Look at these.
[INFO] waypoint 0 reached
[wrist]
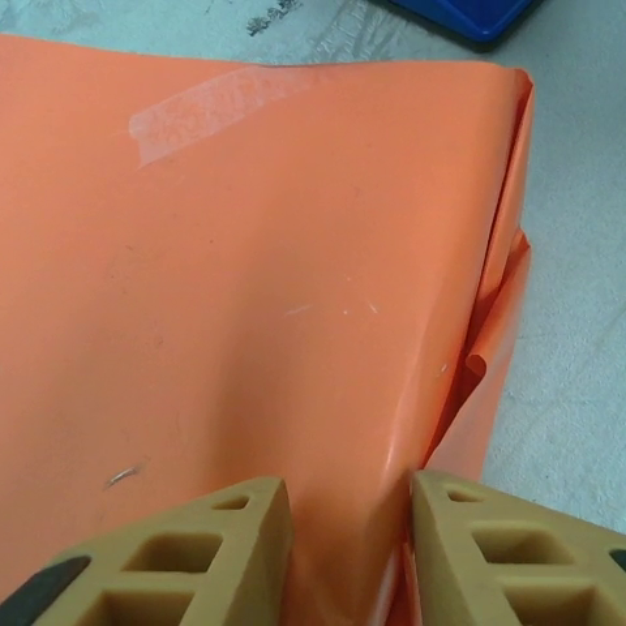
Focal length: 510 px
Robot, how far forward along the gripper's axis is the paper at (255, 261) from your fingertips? 3.0 centimetres along the approach axis.
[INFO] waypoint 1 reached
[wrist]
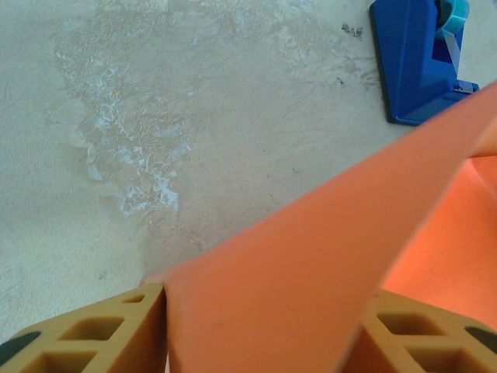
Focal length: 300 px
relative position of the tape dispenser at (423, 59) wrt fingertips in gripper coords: The fingertips need to go 17.2 centimetres right, 5.3 centimetres up and 25.0 centimetres forward.
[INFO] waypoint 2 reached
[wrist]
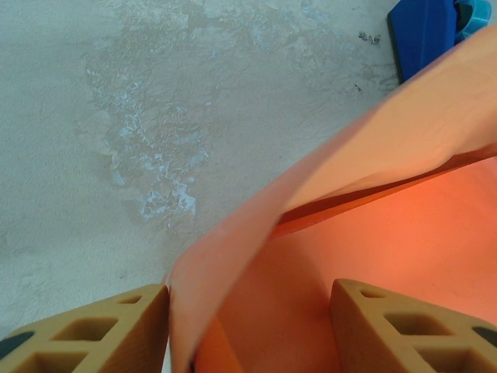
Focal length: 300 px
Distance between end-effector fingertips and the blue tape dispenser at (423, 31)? 34.1 centimetres away.
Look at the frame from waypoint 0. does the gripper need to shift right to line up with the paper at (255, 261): No
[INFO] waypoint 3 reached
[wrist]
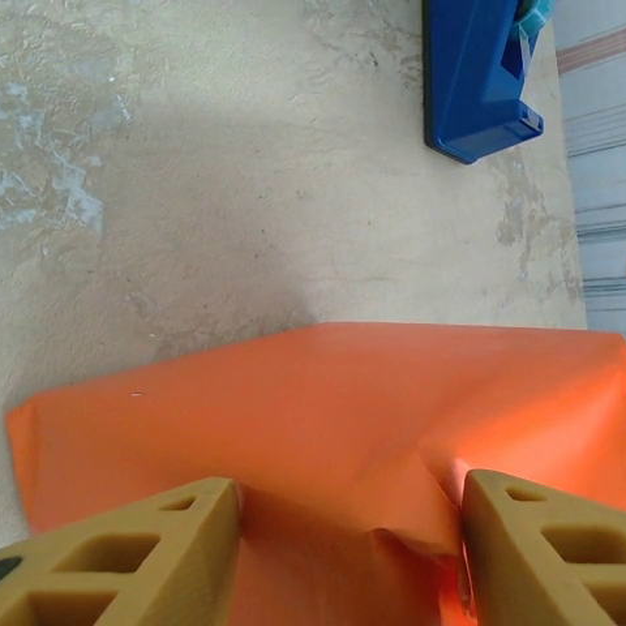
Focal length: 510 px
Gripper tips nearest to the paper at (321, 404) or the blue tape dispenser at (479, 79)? The paper is the nearer one.
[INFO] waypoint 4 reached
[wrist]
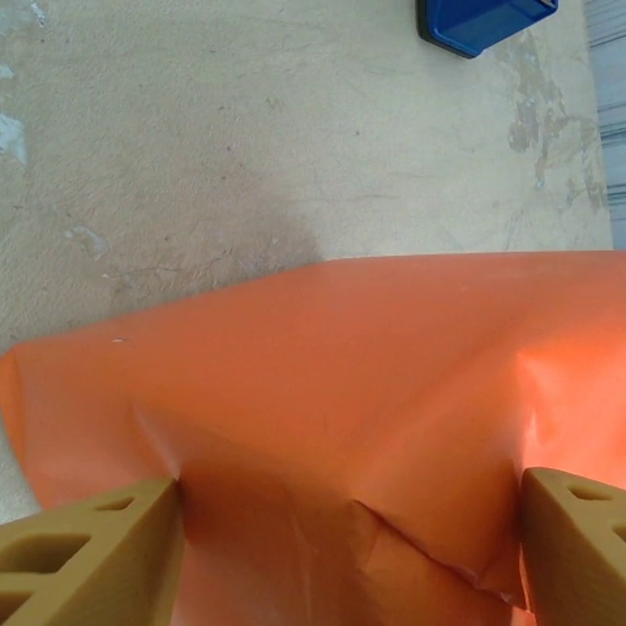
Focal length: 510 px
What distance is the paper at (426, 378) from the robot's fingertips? Estimated at 2.8 centimetres.
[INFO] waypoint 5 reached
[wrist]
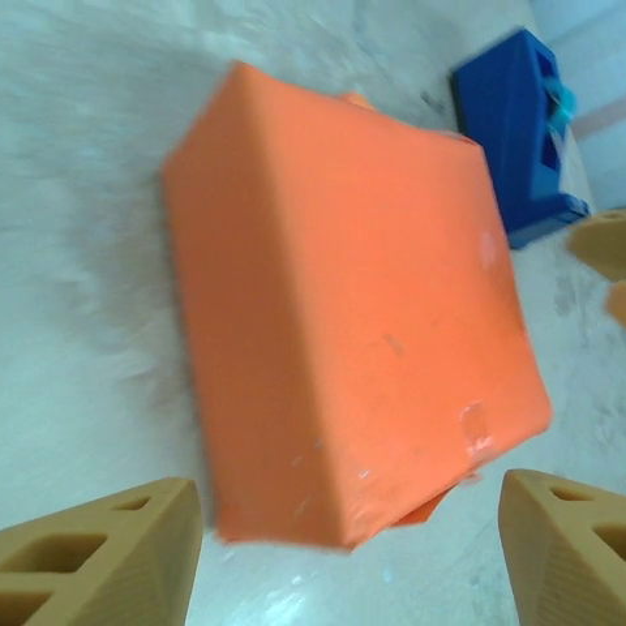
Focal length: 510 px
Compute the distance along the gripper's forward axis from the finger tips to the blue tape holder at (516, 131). About 32.6 centimetres.
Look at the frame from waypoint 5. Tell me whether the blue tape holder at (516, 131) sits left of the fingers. No
